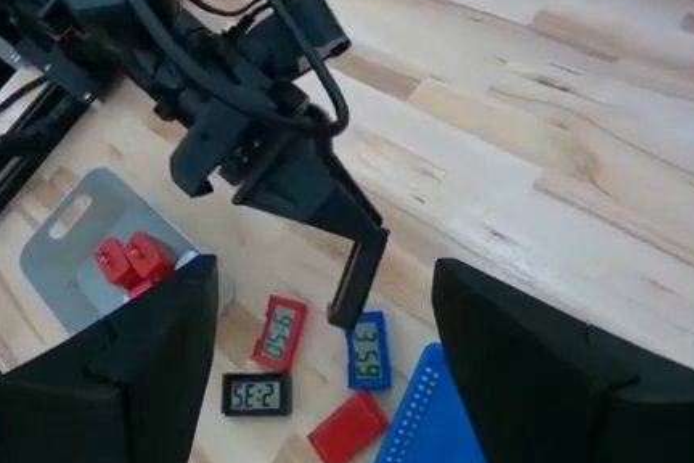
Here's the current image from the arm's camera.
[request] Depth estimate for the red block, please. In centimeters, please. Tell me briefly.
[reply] 42.5 cm, roughly.
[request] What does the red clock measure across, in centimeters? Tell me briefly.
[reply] 3.8 cm
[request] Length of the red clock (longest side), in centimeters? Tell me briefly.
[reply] My estimate is 6.6 cm.
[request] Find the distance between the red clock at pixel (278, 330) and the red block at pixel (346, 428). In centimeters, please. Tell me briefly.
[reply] 10.3 cm
